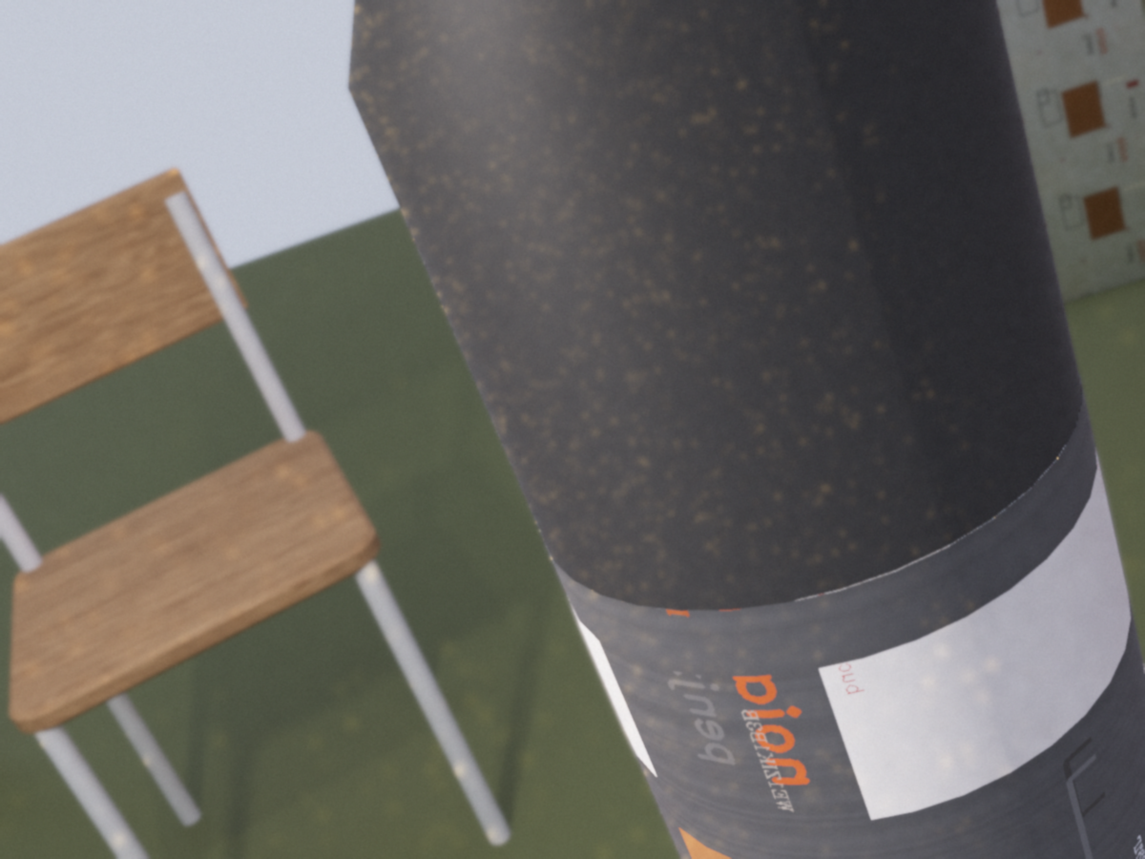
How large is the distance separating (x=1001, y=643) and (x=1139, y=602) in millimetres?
1684

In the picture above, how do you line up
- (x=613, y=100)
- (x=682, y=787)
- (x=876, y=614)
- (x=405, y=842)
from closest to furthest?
1. (x=613, y=100)
2. (x=876, y=614)
3. (x=682, y=787)
4. (x=405, y=842)

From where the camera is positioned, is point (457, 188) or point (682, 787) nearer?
point (457, 188)

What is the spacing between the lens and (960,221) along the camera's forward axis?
0.176 m

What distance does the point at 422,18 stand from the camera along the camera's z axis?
170 mm

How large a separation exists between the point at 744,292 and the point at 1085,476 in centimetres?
6.9

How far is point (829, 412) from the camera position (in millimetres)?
178

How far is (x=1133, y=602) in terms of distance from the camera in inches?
68.86

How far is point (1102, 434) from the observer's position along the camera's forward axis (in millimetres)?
2086

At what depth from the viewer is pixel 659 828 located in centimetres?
169.8

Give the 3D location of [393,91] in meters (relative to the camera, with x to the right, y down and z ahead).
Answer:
(-0.022, -0.042, 0.176)

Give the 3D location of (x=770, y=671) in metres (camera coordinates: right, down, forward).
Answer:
(0.028, 0.034, 0.198)

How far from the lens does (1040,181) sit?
236.8 cm

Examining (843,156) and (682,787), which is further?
(682,787)

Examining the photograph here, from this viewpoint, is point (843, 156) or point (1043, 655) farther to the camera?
point (1043, 655)

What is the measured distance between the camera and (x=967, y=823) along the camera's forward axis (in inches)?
8.19

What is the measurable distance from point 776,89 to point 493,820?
168.6 cm

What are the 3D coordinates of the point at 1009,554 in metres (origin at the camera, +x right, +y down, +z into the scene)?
(0.060, 0.017, 0.194)

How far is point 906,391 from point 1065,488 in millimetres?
37

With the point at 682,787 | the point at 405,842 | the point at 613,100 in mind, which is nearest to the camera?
the point at 613,100

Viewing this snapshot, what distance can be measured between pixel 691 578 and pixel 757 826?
4.8 cm

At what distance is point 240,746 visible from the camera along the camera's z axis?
7.133 feet

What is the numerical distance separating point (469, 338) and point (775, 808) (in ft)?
0.276
